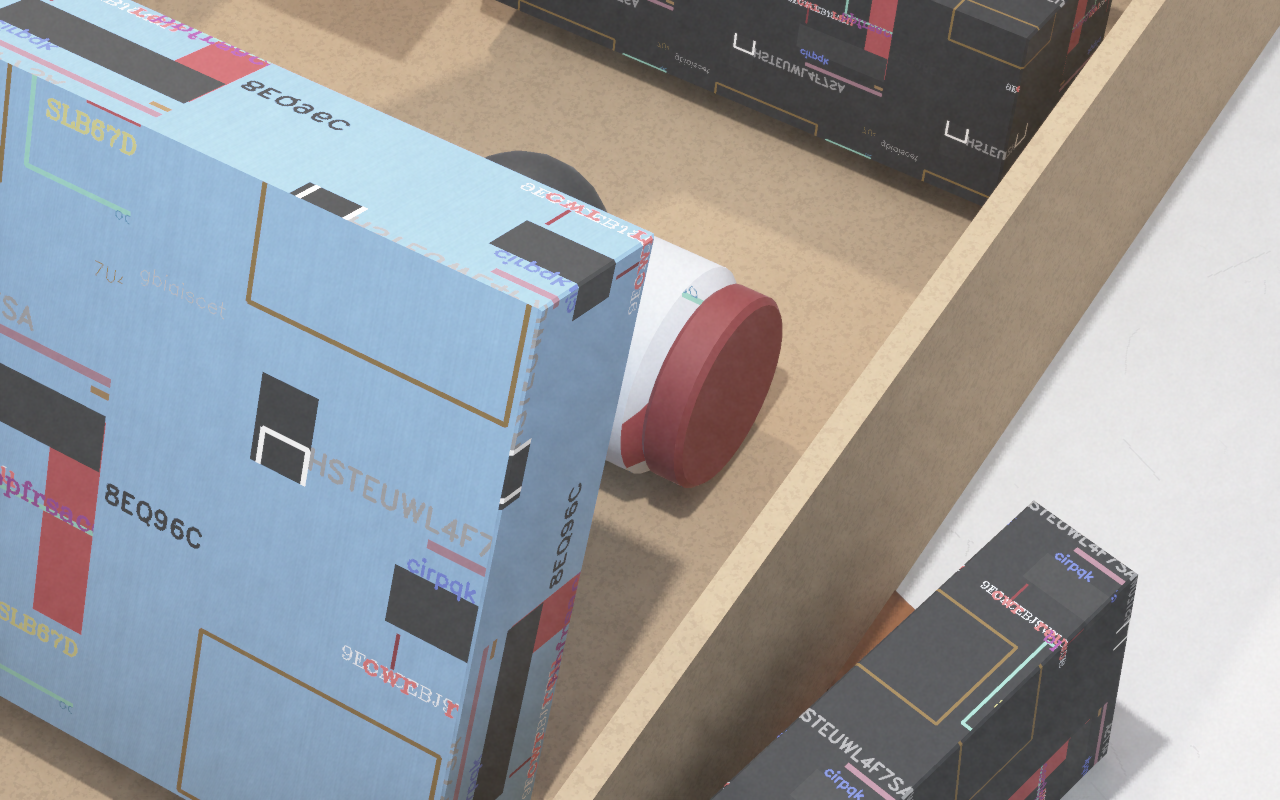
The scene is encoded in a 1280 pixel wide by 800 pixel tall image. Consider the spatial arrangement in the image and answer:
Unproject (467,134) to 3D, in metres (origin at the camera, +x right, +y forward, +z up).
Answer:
(-0.063, 1.077, 0.096)

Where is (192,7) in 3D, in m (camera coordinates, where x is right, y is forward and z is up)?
(-0.169, 1.122, 0.148)

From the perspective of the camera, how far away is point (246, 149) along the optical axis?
2.592 feet

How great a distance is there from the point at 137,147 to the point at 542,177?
0.478ft

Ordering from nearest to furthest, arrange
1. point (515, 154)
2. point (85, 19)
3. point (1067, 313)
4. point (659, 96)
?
1. point (85, 19)
2. point (515, 154)
3. point (1067, 313)
4. point (659, 96)

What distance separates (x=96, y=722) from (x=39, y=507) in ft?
0.229

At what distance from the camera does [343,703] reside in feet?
2.731

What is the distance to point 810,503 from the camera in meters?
0.830

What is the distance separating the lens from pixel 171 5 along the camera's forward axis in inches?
44.20

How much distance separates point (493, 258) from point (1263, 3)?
0.411 metres

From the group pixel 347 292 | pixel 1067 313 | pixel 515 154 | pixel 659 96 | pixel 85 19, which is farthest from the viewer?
pixel 659 96

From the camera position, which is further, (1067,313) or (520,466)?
(1067,313)

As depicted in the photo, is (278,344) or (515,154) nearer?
(278,344)

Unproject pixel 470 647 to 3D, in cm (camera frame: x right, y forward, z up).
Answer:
(-4.6, 80.1, -6.7)

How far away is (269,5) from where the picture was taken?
3.678 ft

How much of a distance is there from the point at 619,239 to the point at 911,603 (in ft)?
0.704

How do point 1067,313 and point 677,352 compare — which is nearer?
point 677,352

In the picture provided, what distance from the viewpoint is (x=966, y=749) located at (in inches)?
31.81

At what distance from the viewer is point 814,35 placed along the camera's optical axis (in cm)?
102.3

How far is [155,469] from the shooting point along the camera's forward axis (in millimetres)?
836

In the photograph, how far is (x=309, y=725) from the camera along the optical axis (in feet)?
2.764

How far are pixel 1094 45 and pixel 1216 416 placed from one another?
14.7cm

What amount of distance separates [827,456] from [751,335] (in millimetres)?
116
